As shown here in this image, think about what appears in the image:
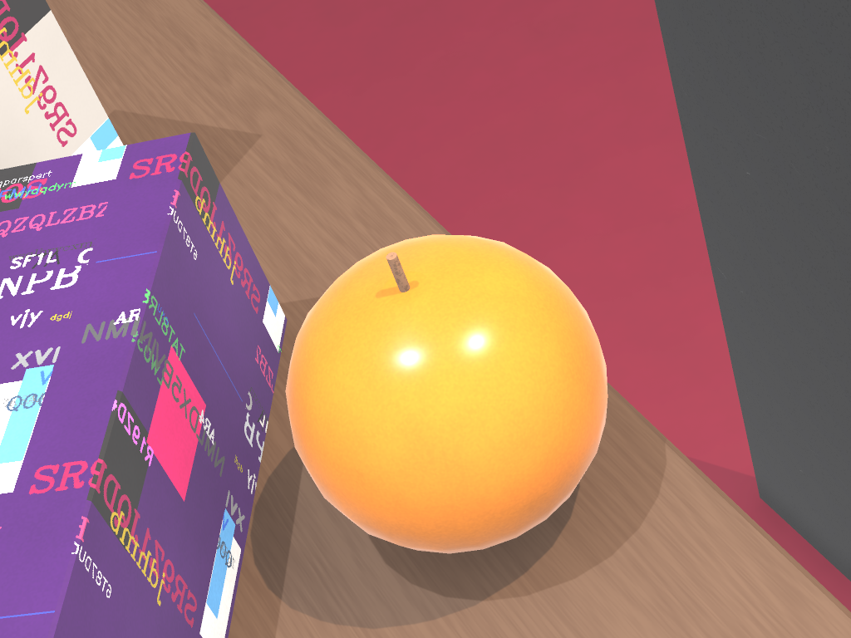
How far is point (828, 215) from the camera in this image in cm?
87.8

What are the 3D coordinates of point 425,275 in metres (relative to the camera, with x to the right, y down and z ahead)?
(0.000, -0.010, 0.341)

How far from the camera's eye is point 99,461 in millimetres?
324

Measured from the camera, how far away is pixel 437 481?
330 mm

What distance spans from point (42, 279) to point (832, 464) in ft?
2.655

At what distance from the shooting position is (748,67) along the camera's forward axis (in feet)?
2.836

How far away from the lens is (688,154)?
100.3cm

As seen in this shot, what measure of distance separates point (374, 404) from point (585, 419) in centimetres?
4.9

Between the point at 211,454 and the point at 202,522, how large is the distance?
0.77 inches

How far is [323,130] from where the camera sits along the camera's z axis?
517 mm

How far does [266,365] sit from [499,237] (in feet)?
3.799

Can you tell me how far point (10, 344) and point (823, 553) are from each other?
946mm

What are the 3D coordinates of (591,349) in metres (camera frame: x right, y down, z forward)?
(0.038, 0.007, 0.348)

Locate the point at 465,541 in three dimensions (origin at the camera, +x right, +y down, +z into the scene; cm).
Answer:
(0.9, 5.1, 34.5)

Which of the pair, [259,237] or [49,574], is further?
[259,237]

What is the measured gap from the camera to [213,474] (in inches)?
15.00

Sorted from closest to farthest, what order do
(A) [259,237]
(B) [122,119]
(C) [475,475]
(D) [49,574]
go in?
1. (D) [49,574]
2. (C) [475,475]
3. (A) [259,237]
4. (B) [122,119]

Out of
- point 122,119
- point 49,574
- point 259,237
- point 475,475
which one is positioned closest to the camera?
point 49,574

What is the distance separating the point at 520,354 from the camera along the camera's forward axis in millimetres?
331

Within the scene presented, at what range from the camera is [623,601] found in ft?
1.150

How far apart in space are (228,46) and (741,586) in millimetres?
318

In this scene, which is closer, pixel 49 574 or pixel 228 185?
pixel 49 574

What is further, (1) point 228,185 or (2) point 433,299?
(1) point 228,185
